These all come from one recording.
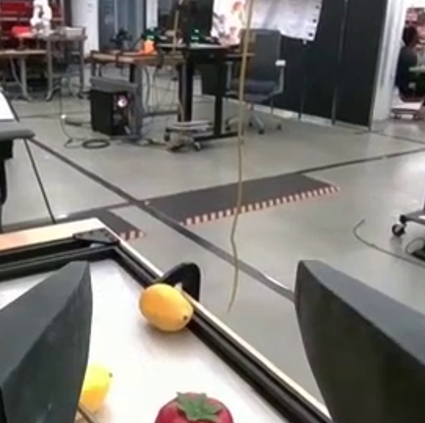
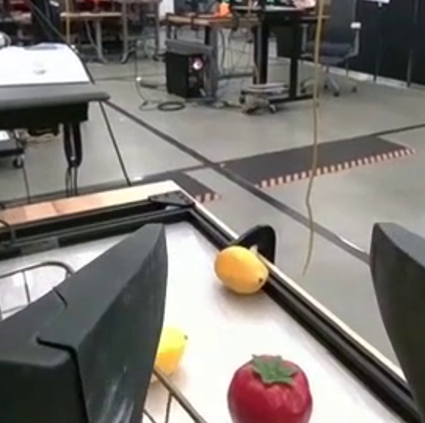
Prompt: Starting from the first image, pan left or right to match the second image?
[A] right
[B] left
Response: B

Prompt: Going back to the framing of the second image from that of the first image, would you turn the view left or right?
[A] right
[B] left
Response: B

